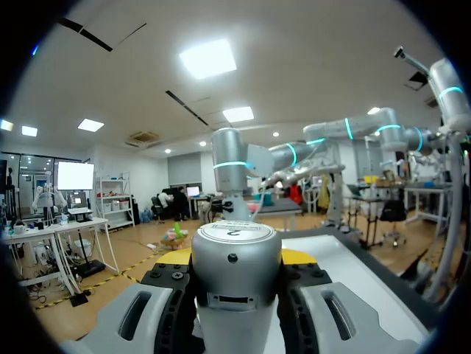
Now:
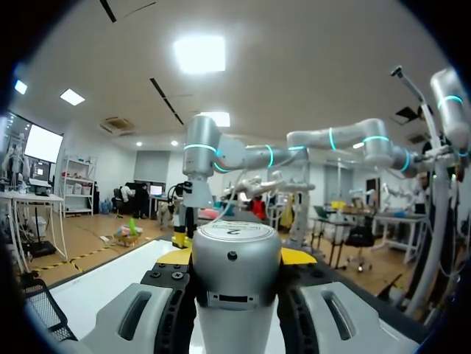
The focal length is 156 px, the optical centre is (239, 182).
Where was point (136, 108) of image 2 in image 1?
[158, 120]
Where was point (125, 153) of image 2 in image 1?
[156, 161]
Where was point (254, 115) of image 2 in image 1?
[274, 104]
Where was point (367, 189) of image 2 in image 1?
[397, 159]
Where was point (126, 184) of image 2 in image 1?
[163, 191]
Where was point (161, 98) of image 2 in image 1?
[180, 106]
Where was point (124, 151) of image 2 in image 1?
[155, 160]
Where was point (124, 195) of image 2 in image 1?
[163, 201]
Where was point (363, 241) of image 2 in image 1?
[396, 216]
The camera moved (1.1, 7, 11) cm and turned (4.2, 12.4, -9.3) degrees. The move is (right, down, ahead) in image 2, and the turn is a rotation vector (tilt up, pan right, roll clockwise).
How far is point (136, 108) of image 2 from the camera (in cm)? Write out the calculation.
Match in image 1: (158, 120)
Lens distortion: too large to triangulate
Estimated depth: about 250.4 cm
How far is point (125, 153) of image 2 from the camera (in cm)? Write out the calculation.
Match in image 1: (156, 161)
Lens distortion: too large to triangulate
Estimated depth: about 437.3 cm
